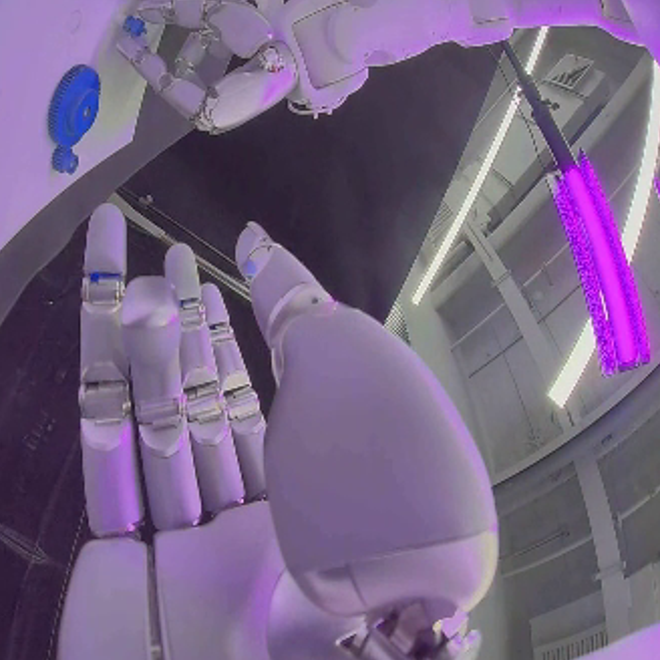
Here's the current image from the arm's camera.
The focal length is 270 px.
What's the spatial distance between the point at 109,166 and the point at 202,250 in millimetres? Approx. 723 millimetres
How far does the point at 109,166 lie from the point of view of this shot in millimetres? Approx. 275 millimetres
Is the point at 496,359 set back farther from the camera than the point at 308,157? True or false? True
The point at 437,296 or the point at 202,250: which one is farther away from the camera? The point at 437,296
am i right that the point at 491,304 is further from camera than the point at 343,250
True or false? True
